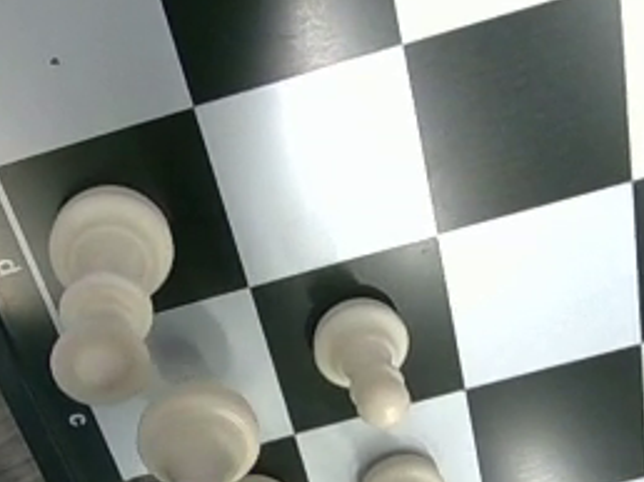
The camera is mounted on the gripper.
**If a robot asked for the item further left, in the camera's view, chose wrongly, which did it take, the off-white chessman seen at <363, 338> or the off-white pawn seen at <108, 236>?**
the off-white chessman

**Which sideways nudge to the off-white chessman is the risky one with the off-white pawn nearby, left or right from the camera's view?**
left

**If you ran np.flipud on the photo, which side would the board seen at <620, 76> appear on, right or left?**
right

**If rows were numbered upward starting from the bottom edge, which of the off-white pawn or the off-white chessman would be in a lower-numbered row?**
the off-white chessman

